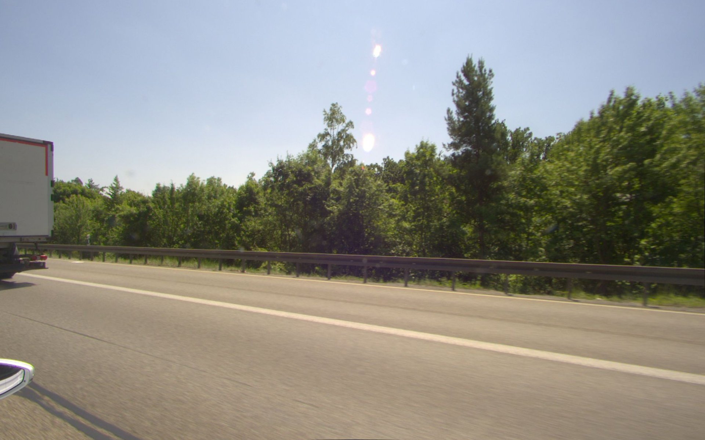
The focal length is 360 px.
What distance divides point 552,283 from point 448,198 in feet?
20.7

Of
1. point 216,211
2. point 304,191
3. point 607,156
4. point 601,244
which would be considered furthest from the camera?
point 216,211

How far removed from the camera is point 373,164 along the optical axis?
51631mm

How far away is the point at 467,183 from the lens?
1847 centimetres

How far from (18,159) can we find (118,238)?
59.0ft

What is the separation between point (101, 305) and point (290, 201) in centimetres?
1556

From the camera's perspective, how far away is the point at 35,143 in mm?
9652

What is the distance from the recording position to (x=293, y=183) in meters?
20.9

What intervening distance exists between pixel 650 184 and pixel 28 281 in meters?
19.3

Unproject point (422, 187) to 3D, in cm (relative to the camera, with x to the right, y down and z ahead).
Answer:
(327, -178, 1682)

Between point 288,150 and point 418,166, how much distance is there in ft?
27.3

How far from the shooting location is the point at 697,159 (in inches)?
448

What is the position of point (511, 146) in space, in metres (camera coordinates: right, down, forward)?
(16.97, -8.23, 38.61)

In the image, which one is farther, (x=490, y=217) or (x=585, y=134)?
(x=490, y=217)

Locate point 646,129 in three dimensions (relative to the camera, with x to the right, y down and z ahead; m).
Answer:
(10.13, -3.21, 12.45)

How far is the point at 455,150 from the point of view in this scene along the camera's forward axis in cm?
1945

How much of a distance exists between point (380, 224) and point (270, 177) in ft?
24.2

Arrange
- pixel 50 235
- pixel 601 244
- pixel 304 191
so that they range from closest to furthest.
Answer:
pixel 50 235 → pixel 601 244 → pixel 304 191

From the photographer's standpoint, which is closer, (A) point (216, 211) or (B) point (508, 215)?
(B) point (508, 215)

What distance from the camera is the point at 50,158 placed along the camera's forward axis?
996cm

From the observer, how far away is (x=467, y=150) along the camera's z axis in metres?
17.8

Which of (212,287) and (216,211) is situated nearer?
(212,287)

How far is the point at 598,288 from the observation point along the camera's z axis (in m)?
13.4
